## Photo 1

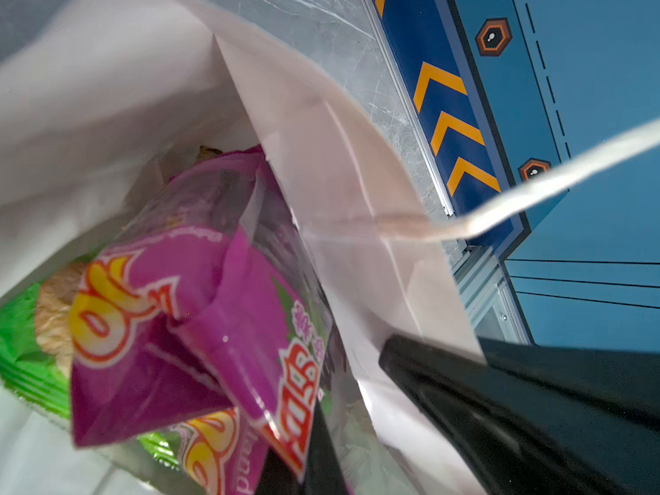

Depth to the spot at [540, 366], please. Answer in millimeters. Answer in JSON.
{"estimate_mm": 82}

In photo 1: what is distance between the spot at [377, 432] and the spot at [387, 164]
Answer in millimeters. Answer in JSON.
{"estimate_mm": 122}

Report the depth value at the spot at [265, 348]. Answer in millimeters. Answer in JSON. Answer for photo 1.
{"estimate_mm": 68}

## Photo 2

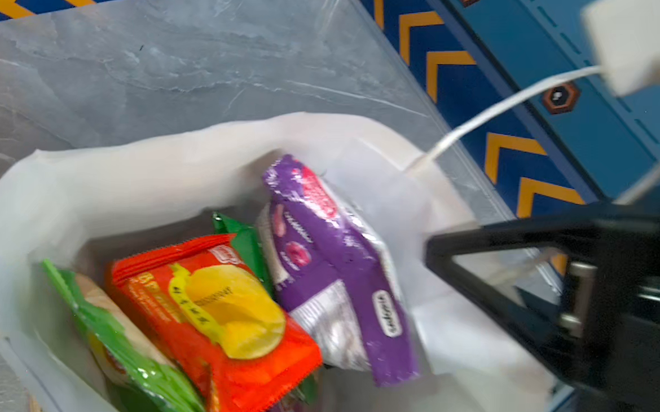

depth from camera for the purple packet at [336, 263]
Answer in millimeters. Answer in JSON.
{"estimate_mm": 227}

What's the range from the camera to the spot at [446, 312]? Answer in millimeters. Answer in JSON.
{"estimate_mm": 216}

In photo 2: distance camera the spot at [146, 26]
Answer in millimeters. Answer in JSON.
{"estimate_mm": 512}

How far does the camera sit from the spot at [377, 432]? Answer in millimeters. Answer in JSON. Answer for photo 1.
{"estimate_mm": 141}

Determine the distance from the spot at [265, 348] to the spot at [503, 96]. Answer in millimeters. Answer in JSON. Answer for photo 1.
{"estimate_mm": 527}

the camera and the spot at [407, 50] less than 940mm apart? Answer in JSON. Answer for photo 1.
{"estimate": true}

